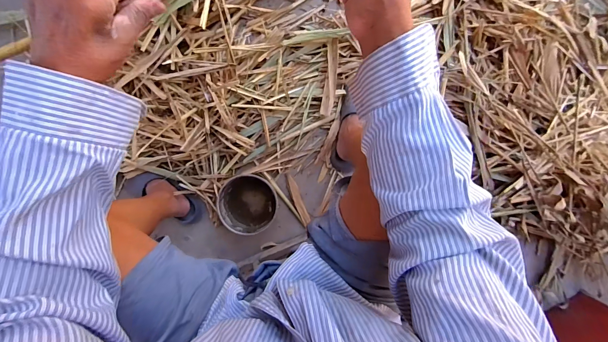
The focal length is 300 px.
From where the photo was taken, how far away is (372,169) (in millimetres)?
362

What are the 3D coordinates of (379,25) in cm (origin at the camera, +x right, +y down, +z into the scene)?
(7.5, -14.6, 30.3)

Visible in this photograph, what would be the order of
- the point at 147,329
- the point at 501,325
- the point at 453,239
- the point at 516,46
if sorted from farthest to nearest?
the point at 516,46 > the point at 147,329 > the point at 453,239 > the point at 501,325

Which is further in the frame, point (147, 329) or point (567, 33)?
point (567, 33)

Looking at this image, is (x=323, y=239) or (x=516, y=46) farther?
(x=516, y=46)

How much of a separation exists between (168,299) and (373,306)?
0.316m

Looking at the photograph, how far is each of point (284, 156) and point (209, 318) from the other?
0.472 metres

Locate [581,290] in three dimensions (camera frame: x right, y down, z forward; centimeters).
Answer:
(81.1, 34.9, 88.3)

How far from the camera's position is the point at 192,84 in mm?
791

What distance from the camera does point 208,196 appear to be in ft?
2.831

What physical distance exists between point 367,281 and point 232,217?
494 millimetres

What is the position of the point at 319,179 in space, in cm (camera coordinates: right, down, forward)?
(4.3, 2.3, 86.5)

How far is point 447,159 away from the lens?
306 mm

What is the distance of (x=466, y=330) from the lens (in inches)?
9.81

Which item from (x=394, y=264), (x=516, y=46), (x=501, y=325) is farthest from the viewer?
(x=516, y=46)

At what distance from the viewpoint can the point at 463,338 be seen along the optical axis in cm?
24.8

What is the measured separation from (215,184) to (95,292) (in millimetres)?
513

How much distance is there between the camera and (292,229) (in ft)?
2.864

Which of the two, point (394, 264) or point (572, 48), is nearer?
point (394, 264)

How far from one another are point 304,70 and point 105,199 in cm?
60.9

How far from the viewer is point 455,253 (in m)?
0.298

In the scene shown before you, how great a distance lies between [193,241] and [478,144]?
0.838 meters

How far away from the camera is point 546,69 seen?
811mm
